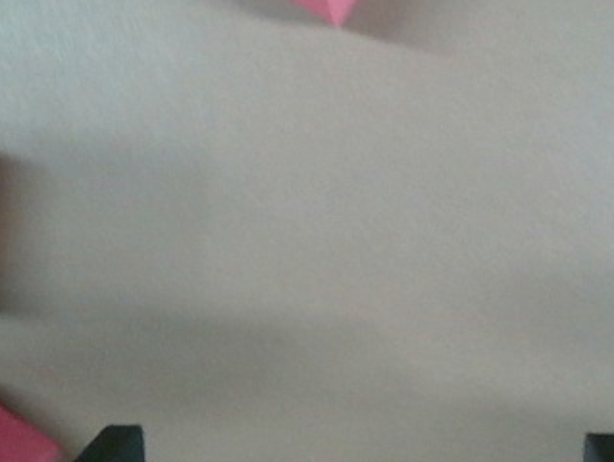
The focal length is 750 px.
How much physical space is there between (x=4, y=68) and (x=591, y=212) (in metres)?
0.236

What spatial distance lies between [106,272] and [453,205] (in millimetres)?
138

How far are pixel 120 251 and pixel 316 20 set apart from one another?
11.8 cm

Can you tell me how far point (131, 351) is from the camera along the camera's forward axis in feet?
1.011

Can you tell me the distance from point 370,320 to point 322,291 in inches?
0.87

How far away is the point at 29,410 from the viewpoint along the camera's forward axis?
315 mm

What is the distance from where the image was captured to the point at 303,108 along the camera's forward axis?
29.2cm

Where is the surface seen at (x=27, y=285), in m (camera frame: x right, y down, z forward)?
(-0.108, 0.021, 0.311)

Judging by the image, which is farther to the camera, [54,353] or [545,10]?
[54,353]

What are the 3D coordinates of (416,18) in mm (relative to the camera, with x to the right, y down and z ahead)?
(43, -83, 283)

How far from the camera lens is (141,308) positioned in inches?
12.06

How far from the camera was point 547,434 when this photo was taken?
292 mm

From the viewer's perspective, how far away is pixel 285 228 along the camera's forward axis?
11.68 inches

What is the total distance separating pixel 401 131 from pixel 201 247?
0.090 meters

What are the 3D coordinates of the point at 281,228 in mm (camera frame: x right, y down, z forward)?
(-9, -1, 297)

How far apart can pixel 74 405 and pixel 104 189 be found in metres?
0.086

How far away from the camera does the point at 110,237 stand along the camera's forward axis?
1.001ft

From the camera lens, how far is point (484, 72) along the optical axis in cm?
28.2

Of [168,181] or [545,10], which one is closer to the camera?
[545,10]

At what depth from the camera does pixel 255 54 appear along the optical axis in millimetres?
292
